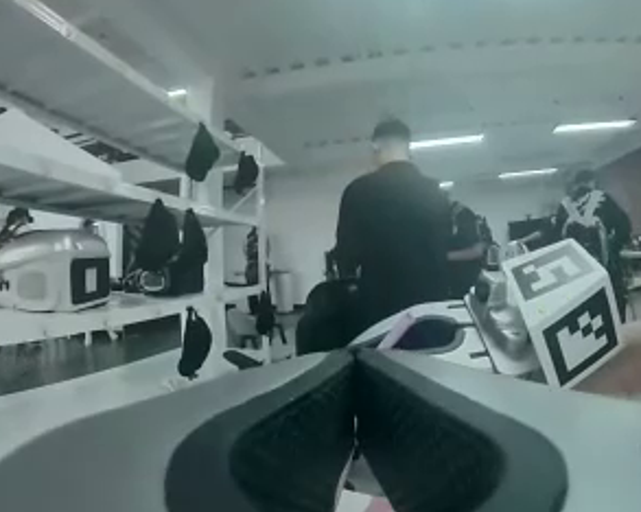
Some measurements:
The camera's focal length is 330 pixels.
(1) the camera and the surface at (637, 189) less than 8 meters apart? Format: JSON
Solution: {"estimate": true}
(2) What's the range from the camera to the surface at (473, 114) (m)? Round it. Format: JSON
Solution: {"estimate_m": 3.8}
(3) Depth ordering question: the surface at (528, 53) in front of the surface at (51, 141) relative to the camera? Format: JSON
Solution: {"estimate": true}
(4) Tell me whether the surface at (593, 324) is closer to the camera than the surface at (552, 68). Format: JSON
Solution: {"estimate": true}
